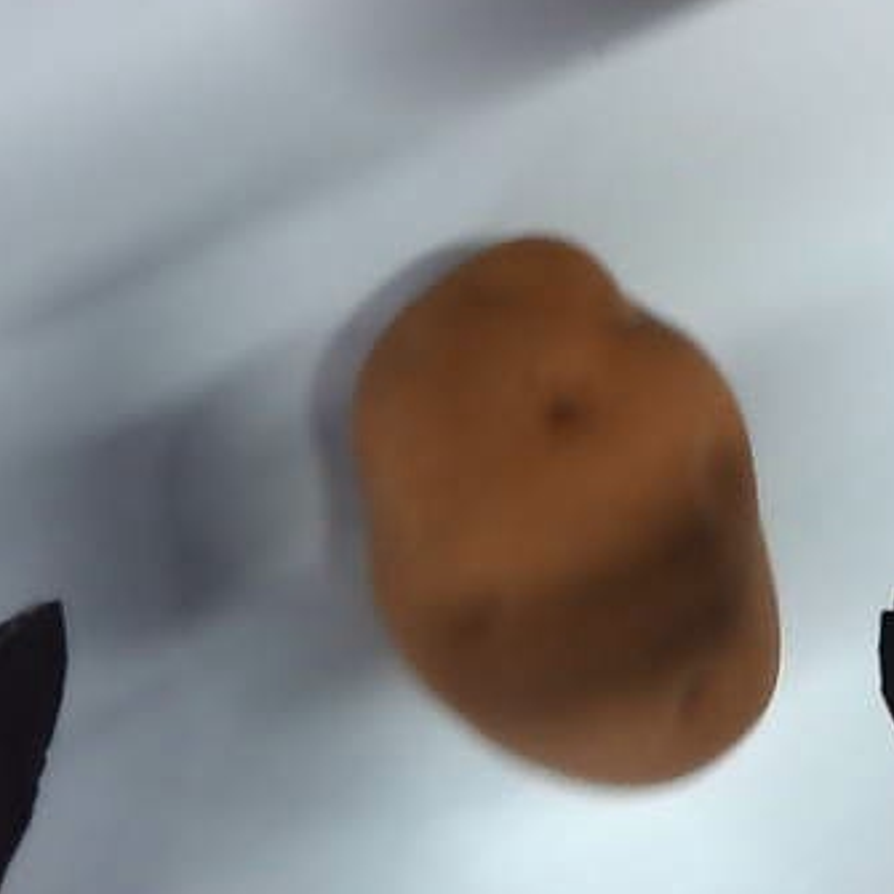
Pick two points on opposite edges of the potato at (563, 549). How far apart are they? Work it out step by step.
True size ≈ 9.4 cm
Opposite edges: (512, 238), (603, 786)
Apparent size = sqrt((603 - 512)^2 + (786 - 238)^2) = 556 px
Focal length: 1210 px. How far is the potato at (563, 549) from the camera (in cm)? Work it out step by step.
Distance = focal length * true size / apparent size = 1210 * 9.4 / 556 = 20.5 cm
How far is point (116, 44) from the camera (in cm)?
24.8
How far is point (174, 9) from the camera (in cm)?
24.9
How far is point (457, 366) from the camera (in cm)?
19.7
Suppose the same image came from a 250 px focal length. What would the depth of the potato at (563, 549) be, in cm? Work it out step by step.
Distance = focal length * true size / apparent size = 250 * 9.4 / 556 = 4.2 cm
